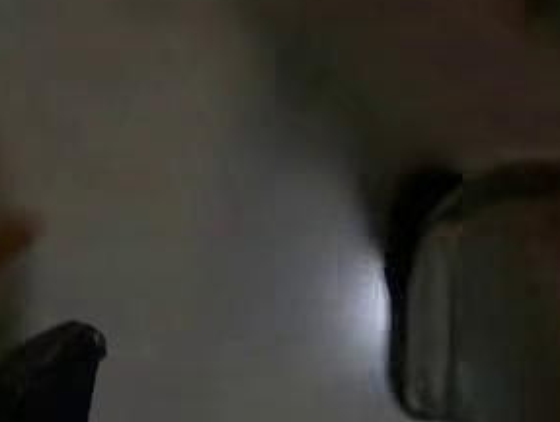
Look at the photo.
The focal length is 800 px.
Looking through the camera, point (205, 2) is about 67 centimetres away.
Along the camera's viewing axis, point (350, 278) is 68 centimetres out.
The range from the camera to point (381, 274) is 67 centimetres.
In this photo, of point (356, 321) and point (40, 407), the more distant one is point (356, 321).
